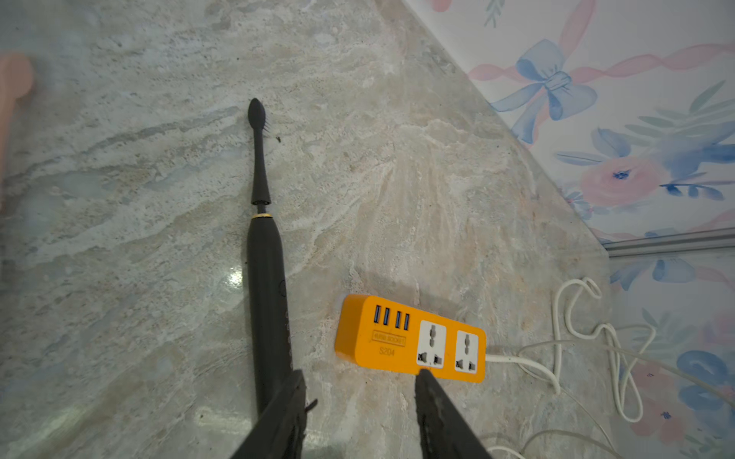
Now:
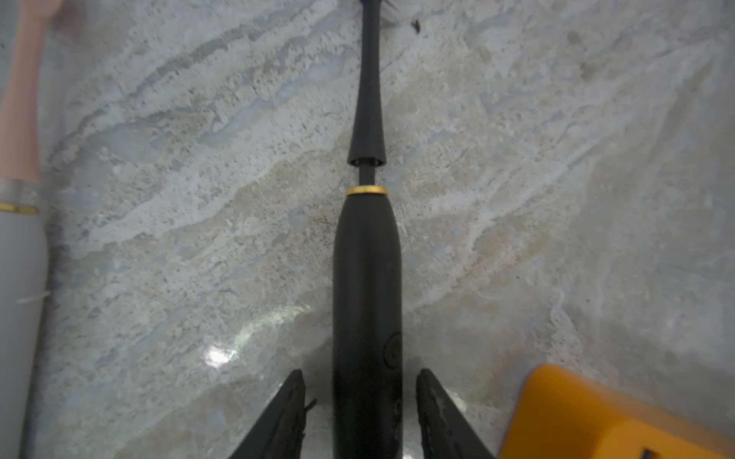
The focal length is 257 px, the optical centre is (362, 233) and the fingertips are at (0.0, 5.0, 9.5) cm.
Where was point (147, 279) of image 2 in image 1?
[100, 279]
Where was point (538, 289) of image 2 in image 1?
[343, 261]
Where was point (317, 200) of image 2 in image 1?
[230, 222]
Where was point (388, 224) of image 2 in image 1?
[275, 232]
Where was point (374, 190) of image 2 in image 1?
[266, 215]
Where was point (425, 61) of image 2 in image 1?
[284, 156]
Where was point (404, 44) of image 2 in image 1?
[272, 146]
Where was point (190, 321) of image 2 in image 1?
[139, 303]
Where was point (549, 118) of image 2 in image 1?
[340, 186]
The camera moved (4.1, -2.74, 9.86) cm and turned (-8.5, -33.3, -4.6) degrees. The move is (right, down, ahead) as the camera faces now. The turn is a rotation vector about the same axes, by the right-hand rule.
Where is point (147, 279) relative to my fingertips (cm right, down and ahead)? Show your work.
Same point in image 1: (100, 279)
Lens distortion: small
With the camera's turn undone = (100, 279) rotated by (8.5, 33.3, 4.6) degrees = (307, 222)
Shift in x = 307 - 147 = 160 px
Pixels from centre = 307 - 362 = -55 px
Depth = (focal length * move right - pixels from centre * move ahead) / shift = (257 * 4.1 - (-55) * 9.86) / 160 = (1053.7 - (-542.3)) / 160 = 1596 / 160 = 10.0 cm
Right of the camera = (x - centre x) * depth / focal length = (147 - 362) * 10.0 / 257 = -8.4 cm
Down from the camera = (y - centre y) * depth / focal length = (279 - 233) * 10.0 / 257 = 1.8 cm
Offset = (right, down, depth) - fingertips = (-8.4, 1.8, 10.0) - (0.0, 5.0, 9.5) = (-8.4, -3.2, 0.5) cm
Between the fingers? no
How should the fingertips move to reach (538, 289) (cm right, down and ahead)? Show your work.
Same point in image 1: (343, 261)
Lens distortion: small
With the camera's turn undone = (343, 261) rotated by (8.5, 33.3, 4.6) degrees = (504, 228)
Shift in y = 228 - 289 = -61 px
Pixels from centre = 228 - 233 = -5 px
Depth = (focal length * move down - pixels from centre * move ahead) / shift = (257 * (-2.74) - (-5) * 9.86) / (-61) = (-704.18 - (-49.3)) / (-61) = -654.88 / (-61) = 10.7 cm
Right of the camera = (x - centre x) * depth / focal length = (538 - 362) * 10.7 / 257 = 7.3 cm
Down from the camera = (y - centre y) * depth / focal length = (289 - 233) * 10.7 / 257 = 2.3 cm
Offset = (right, down, depth) - fingertips = (7.3, 2.3, 10.7) - (0.0, 5.0, 9.5) = (7.3, -2.7, 1.2) cm
Between the fingers? no
